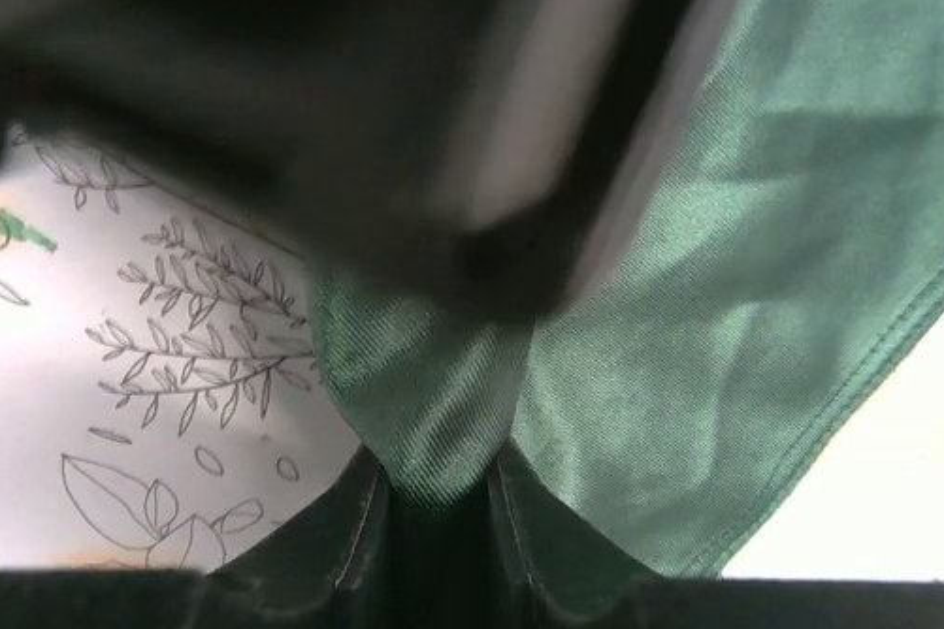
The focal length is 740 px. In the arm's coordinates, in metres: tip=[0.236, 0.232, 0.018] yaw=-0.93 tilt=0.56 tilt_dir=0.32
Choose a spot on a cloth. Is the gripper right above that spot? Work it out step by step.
Cloth: pixel (860, 162)
Going straight down, the gripper lands at: (436, 433)
Error right in the picture: about 0.091 m
Error up in the picture: about 0.053 m
Picture right, in the arm's axes = (cos(yaw), sin(yaw)) = (cos(-0.93), sin(-0.93)) = (0.598, -0.802)
Picture up, in the arm's axes = (-sin(yaw), cos(yaw)) = (0.802, 0.598)
Move = error right * picture right + error up * picture up = 0.091 * (0.598, -0.802) + 0.053 * (0.802, 0.598) = (0.097, -0.041) m
Goal = tip + move = (0.236, 0.232) + (0.097, -0.041) = (0.333, 0.191) m
Distance to move = sqrt(0.097^2 + (-0.041)^2) = 0.105 m
Lined up (within 0.02 m)? 0.105 >= 0.02, so no
